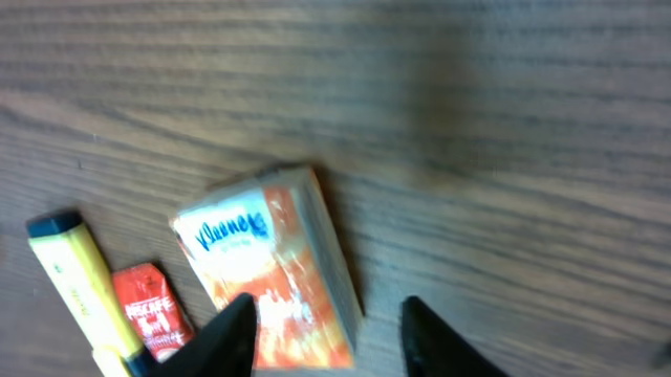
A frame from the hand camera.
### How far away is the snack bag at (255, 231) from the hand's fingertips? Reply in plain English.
The Euclidean distance from the gripper fingertips to the snack bag at (255, 231) is 3.4 cm.

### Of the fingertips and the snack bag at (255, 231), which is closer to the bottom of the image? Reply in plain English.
The fingertips are closer to the bottom edge than the snack bag at (255, 231).

